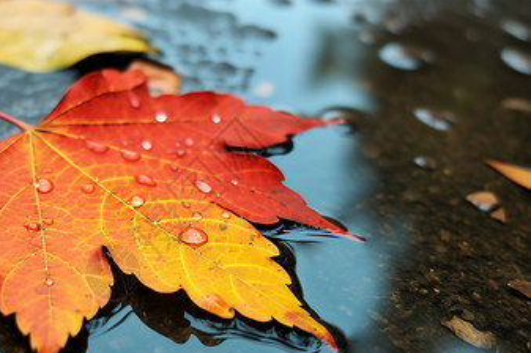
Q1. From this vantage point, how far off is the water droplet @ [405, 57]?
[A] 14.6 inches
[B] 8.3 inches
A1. B

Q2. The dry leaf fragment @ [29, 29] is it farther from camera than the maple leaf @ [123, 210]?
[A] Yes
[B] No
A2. A

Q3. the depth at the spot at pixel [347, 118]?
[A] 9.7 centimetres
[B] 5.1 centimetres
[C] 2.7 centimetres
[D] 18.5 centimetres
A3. D

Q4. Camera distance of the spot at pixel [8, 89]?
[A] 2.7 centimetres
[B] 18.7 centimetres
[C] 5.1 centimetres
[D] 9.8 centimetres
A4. B

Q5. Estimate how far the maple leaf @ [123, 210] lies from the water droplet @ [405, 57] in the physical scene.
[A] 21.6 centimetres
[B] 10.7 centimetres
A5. B

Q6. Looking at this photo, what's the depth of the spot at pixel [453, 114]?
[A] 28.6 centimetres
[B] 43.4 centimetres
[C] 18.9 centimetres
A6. C

